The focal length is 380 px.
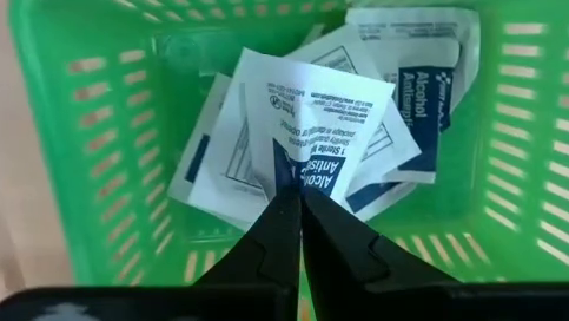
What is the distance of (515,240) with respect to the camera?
0.145 m

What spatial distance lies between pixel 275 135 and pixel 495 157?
8.8 cm

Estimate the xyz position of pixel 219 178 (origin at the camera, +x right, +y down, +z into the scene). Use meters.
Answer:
(-0.023, 0.006, 0.135)

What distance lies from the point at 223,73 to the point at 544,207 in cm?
12.0

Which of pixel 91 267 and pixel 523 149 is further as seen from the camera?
pixel 523 149

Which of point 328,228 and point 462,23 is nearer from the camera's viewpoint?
point 328,228

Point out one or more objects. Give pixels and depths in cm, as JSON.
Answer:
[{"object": "white-blue packet", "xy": [316, 125], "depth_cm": 11.3}, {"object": "green basket", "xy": [61, 97], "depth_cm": 9.0}]

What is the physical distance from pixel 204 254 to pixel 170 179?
1.33 inches

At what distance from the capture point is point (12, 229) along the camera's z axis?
159 mm

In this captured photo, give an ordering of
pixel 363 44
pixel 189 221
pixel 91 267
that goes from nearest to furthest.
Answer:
pixel 91 267, pixel 363 44, pixel 189 221

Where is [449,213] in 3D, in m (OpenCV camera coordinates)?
(0.069, 0.022, 0.165)

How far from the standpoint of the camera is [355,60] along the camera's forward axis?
0.130m

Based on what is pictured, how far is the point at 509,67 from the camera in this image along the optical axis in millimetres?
135

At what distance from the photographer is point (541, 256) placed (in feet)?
0.442

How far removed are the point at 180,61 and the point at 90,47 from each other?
0.132 ft

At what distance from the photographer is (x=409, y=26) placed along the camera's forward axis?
13.2 centimetres

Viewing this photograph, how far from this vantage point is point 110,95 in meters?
0.110

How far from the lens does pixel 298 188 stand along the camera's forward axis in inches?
4.17
